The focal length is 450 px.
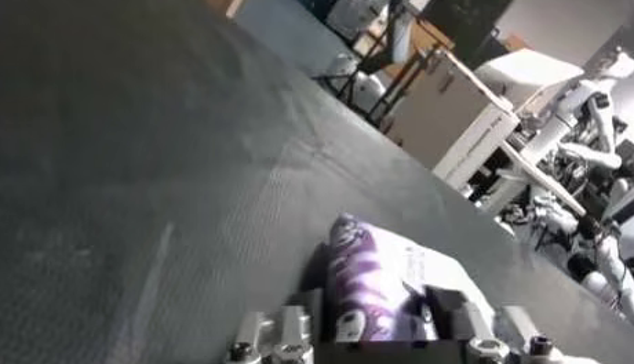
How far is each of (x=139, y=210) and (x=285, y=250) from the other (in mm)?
82

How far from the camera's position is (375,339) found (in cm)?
21.0

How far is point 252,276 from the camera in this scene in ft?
0.746

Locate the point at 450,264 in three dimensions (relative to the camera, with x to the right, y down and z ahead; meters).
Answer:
(0.080, 0.049, 0.266)

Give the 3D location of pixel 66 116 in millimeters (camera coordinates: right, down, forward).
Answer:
(-123, -32, 236)

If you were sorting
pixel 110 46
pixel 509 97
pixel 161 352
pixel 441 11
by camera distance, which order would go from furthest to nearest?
pixel 509 97 > pixel 441 11 > pixel 110 46 > pixel 161 352

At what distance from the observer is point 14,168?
0.192 m

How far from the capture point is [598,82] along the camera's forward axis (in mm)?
2639

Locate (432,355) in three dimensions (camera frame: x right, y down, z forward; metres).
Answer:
(0.042, 0.063, 0.160)

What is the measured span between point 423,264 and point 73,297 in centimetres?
17.3

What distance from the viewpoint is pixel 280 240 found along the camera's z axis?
0.266 m

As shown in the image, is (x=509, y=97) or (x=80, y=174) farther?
(x=509, y=97)

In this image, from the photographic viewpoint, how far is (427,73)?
1.803 metres

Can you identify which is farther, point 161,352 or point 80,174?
point 80,174

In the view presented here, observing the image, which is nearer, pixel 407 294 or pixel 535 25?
pixel 407 294

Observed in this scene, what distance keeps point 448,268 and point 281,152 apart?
0.520ft

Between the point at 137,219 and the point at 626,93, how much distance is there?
7980 mm

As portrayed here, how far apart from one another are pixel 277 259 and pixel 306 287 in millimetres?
22

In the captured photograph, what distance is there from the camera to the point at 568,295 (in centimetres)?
54.9

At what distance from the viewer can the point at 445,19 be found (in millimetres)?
2076

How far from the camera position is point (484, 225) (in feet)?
1.797

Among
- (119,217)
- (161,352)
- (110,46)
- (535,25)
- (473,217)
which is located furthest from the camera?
(535,25)

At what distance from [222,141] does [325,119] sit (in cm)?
18.4
